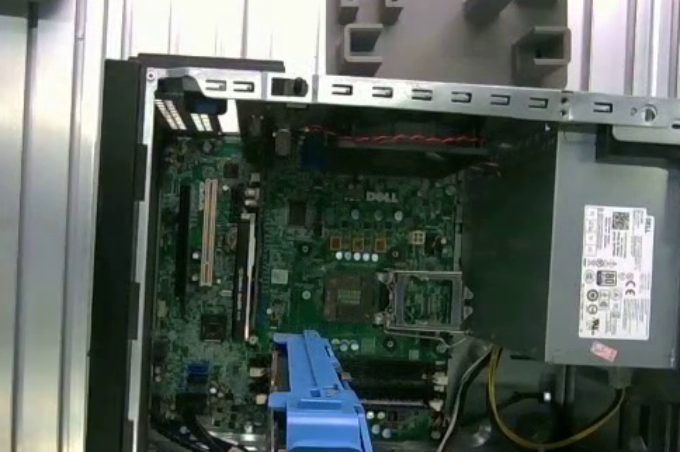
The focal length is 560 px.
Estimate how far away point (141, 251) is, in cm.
30.6
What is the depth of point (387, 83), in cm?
30.5
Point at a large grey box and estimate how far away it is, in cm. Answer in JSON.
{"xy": [524, 215], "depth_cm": 36.1}
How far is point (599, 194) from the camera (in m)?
0.32
